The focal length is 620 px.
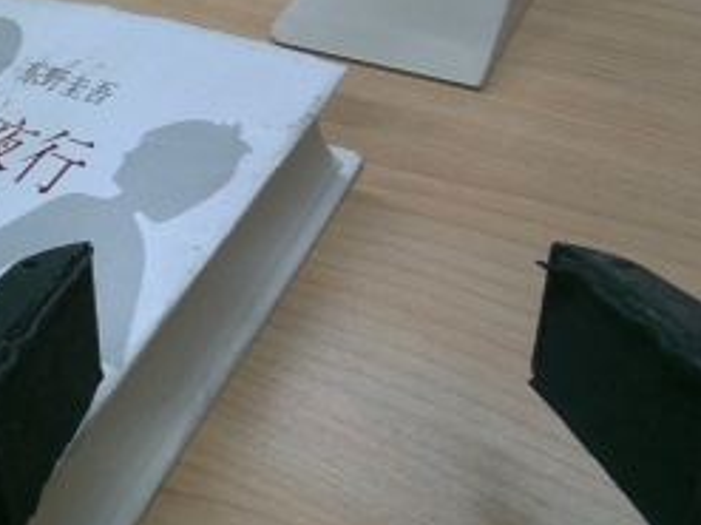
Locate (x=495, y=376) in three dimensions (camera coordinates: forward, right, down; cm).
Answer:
(15.7, 3.4, 2.7)

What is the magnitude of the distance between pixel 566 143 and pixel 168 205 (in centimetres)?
12.0

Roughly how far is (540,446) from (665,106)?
0.365ft

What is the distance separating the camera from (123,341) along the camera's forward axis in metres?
0.120

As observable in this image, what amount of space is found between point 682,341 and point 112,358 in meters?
0.092

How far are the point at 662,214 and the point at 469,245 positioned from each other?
5.0cm

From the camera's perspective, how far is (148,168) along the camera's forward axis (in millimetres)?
143

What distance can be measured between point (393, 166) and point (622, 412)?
0.400 ft

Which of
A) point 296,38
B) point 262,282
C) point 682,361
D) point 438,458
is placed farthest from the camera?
point 296,38

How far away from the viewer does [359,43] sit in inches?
8.66

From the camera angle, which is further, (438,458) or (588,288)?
(438,458)

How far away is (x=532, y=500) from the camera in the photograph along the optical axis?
143 mm

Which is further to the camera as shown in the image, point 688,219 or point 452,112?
point 452,112

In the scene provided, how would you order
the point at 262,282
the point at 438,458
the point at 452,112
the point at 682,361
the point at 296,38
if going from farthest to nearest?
the point at 296,38 → the point at 452,112 → the point at 262,282 → the point at 438,458 → the point at 682,361

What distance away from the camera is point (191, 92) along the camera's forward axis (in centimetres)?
15.6

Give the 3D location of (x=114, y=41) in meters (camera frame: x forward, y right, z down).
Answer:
(0.171, -0.069, -0.065)

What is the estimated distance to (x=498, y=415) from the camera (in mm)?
153

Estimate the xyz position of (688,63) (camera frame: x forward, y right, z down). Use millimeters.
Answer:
(202, 102, -61)

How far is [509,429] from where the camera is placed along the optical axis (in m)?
0.151

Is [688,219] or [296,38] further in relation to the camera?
[296,38]

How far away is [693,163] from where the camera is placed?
18.3 cm

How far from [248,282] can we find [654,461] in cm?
11.2

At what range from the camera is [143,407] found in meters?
0.140
